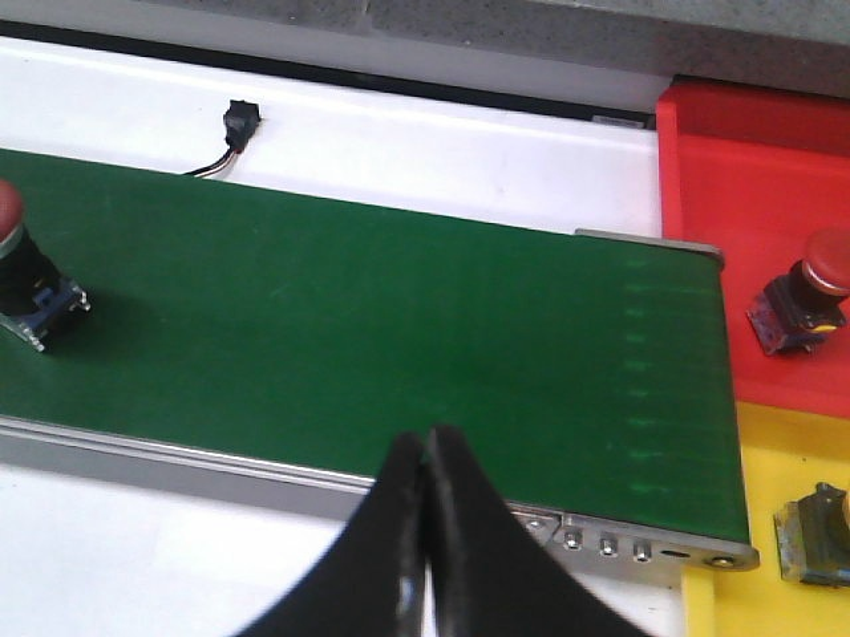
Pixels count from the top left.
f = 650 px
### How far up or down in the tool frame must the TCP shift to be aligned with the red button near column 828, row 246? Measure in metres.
down: 0.021

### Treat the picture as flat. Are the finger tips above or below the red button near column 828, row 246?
Below

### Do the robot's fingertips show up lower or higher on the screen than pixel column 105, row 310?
Lower

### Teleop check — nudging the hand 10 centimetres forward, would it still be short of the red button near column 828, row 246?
Yep

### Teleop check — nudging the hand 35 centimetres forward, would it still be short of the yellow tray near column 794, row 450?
Nope

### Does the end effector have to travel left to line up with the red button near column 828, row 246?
Nope

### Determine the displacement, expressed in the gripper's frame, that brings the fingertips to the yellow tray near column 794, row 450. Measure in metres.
right: 0.196, then down: 0.127, then forward: 0.207

